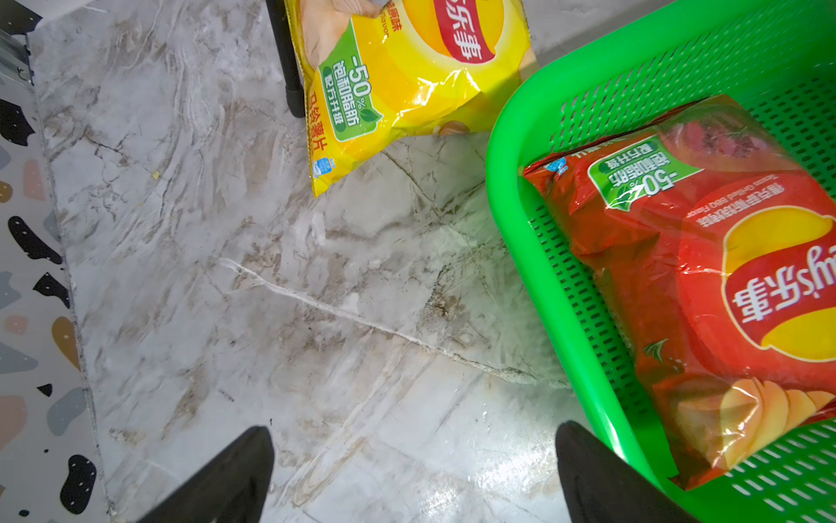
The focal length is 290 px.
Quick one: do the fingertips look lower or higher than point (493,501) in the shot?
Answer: higher
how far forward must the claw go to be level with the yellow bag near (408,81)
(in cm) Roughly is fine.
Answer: 16 cm
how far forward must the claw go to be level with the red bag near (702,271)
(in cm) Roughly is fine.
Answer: 8 cm
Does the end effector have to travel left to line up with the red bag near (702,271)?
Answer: no
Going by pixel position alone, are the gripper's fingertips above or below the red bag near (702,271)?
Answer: below
